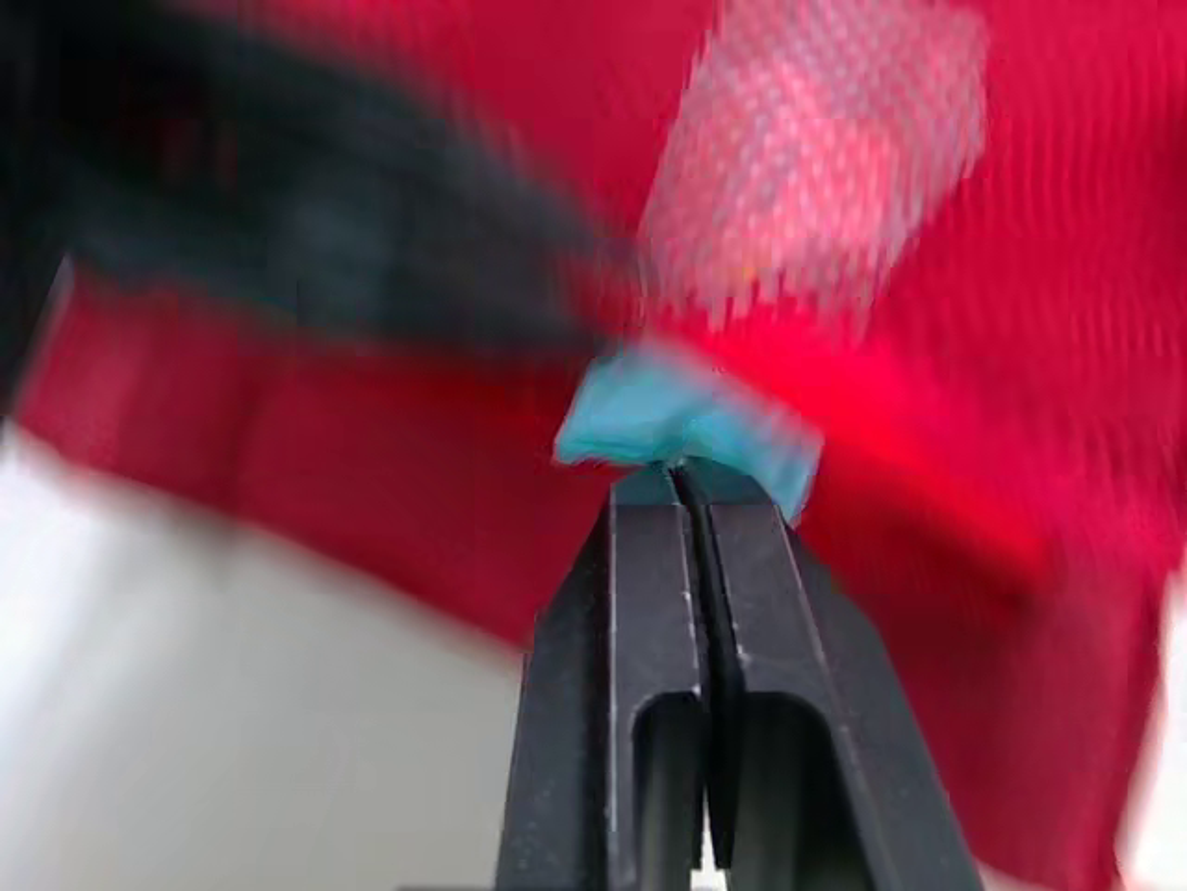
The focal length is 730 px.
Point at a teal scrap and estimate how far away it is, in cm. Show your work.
Pixel: (677, 424)
Edge pixels: (575, 395), (819, 459)
Span in pixels = sqrt((819 - 575)**2 + (459 - 395)**2) = 252 px
Physical span ~ 3.2 cm
Distance = focal length * physical span / span in pixels = 730 * 3.2 / 252 = 9.3 cm
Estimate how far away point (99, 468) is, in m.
0.12
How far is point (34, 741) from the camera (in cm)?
11.7
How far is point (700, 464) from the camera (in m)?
0.08
